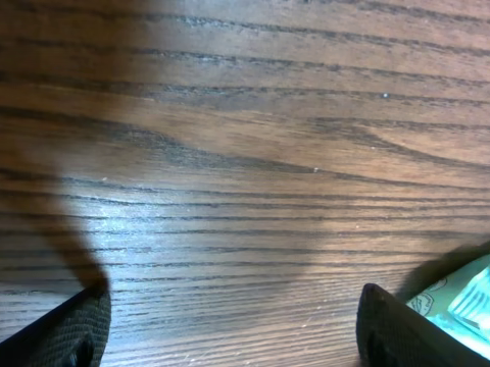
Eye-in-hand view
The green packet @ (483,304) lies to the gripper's right.
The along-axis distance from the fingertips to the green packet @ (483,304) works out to 3.3 cm.
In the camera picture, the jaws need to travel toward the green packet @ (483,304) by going down.
